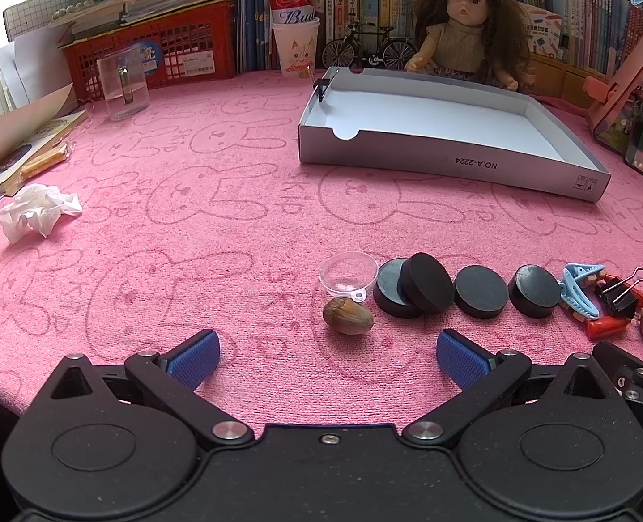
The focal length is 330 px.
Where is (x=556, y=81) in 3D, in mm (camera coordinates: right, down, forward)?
(458, -350, 461)

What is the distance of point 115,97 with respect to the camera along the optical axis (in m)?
0.382

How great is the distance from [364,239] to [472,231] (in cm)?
7.9

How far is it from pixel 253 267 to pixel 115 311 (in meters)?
0.090

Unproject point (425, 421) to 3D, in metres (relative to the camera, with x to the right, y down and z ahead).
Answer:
(0.022, 0.034, 0.063)

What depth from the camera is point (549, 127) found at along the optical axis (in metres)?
0.336

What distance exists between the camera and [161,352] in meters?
0.153

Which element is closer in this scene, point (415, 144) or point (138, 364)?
point (138, 364)

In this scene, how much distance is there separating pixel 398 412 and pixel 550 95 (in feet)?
2.206

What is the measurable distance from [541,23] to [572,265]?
553mm

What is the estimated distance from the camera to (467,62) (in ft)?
1.382

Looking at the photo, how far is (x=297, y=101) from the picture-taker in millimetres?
396

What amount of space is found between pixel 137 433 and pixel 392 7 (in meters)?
0.659

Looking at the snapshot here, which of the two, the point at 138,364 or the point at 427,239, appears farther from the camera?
the point at 427,239

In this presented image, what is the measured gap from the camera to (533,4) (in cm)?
40.3

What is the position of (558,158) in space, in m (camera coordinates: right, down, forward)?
(0.278, -0.119, 0.307)

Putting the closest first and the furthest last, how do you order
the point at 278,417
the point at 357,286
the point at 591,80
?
the point at 278,417
the point at 357,286
the point at 591,80

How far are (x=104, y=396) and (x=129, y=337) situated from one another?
0.109 m

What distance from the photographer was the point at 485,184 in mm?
257

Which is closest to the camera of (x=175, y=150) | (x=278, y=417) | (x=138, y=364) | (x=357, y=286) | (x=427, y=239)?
(x=138, y=364)

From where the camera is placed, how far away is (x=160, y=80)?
517 millimetres

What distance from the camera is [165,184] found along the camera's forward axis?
0.262 m

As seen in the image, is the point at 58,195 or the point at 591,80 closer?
the point at 58,195
